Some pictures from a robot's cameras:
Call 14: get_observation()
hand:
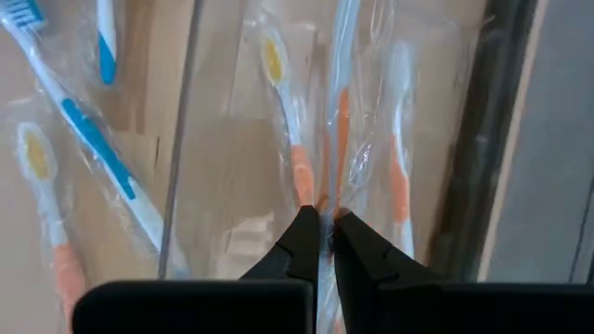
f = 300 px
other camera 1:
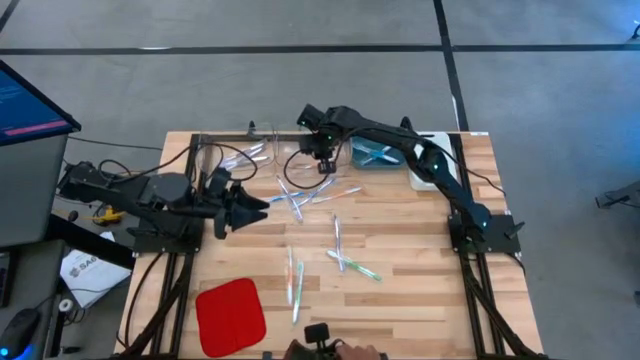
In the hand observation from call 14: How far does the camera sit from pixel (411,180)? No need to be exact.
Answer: about 20 centimetres
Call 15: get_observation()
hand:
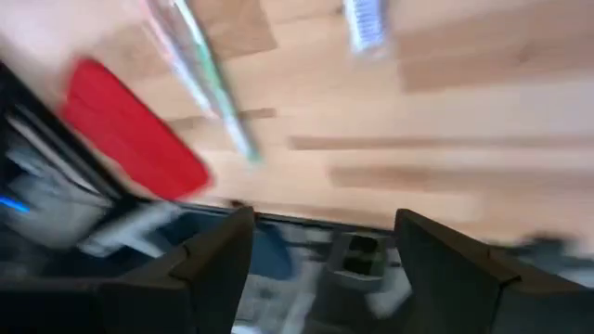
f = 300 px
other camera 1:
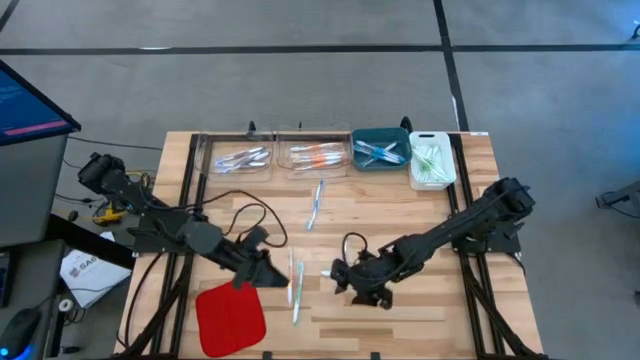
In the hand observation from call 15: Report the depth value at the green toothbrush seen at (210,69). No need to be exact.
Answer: about 23 centimetres
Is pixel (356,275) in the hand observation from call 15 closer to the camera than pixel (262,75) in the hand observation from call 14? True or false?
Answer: false
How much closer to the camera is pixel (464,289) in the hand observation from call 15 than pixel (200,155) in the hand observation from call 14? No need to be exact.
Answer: 11 centimetres
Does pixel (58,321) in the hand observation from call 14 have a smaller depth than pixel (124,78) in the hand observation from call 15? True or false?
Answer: true
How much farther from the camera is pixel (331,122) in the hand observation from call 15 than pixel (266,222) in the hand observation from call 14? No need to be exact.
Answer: 4 centimetres
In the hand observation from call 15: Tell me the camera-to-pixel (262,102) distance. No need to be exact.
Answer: about 24 centimetres
